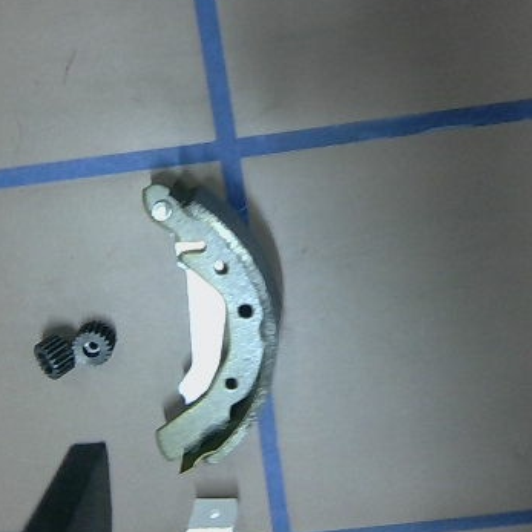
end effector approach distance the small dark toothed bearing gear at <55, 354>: 8.2 inches
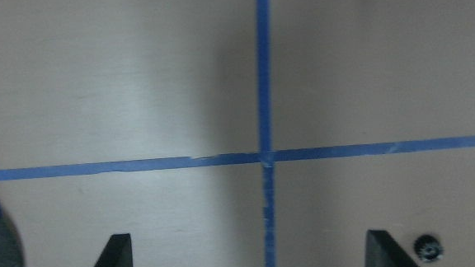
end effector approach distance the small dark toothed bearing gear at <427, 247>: 6.4 inches
